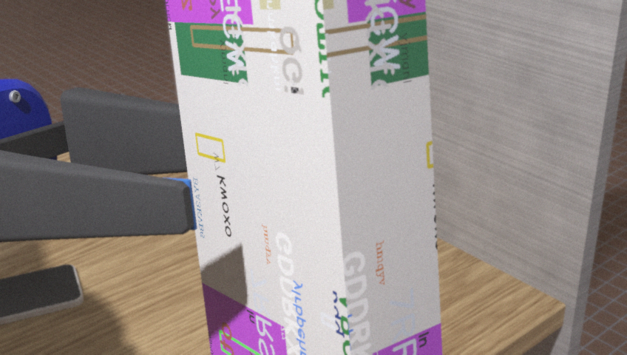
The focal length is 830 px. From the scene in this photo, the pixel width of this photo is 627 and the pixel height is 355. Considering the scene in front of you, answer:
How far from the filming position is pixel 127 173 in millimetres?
246

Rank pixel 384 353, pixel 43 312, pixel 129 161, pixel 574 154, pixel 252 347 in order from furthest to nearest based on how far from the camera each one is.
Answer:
pixel 43 312 → pixel 574 154 → pixel 129 161 → pixel 252 347 → pixel 384 353

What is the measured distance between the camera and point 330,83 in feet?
0.693

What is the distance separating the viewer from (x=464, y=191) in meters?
0.853

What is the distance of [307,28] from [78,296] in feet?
2.163

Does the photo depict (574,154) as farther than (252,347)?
Yes

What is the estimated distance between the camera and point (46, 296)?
0.813m

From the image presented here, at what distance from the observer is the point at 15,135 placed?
33.7cm

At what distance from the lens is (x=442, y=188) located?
87.7cm

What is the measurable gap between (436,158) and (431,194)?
63.7cm

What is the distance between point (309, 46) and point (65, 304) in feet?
2.148

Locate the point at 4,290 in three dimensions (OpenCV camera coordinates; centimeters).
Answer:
(-30.7, 11.2, 82.4)

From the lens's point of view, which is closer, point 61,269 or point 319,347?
point 319,347

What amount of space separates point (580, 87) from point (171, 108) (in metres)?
0.475

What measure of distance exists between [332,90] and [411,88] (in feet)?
0.090

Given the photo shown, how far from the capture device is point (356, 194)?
0.223m

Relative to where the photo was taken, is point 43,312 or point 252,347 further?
point 43,312

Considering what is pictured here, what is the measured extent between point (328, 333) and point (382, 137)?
59 mm

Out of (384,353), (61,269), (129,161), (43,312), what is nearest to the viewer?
(384,353)

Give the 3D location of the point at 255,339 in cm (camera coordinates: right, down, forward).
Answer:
(-1.9, 5.4, 27.5)

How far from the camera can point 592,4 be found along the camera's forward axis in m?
0.672

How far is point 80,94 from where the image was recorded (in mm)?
349

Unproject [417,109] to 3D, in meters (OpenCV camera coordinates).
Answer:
(0.029, -0.019, 0.231)
